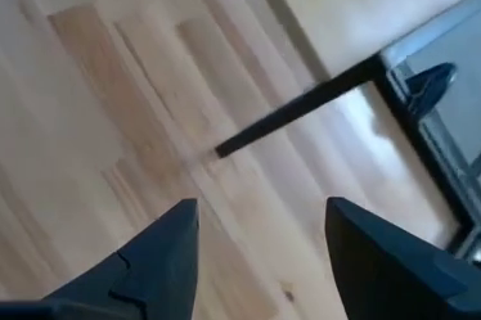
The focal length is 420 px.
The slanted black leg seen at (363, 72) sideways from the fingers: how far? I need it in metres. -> 0.052 m to the right.
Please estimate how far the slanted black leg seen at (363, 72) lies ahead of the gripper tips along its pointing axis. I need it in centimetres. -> 9.9 cm from the fingertips.
